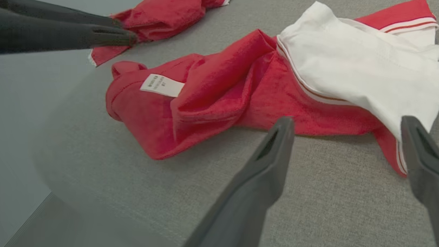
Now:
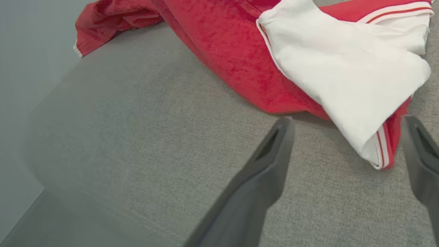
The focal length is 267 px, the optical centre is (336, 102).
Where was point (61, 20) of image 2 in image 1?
hidden
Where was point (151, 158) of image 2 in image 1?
[165, 165]
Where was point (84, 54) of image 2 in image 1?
[98, 64]
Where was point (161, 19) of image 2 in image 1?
[176, 33]
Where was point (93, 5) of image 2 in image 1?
[112, 18]
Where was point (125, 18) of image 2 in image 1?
[141, 31]
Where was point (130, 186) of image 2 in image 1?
[143, 192]
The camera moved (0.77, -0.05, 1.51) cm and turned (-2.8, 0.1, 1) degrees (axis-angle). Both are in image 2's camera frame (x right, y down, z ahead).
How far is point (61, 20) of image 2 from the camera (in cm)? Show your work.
Same point in image 1: hidden, so can't triangulate
Depth by eye ≈ 66.0 cm
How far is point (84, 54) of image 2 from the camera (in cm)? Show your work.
Same point in image 1: (98, 64)
Lens distortion: too large to triangulate
Depth by eye ≈ 45.2 cm
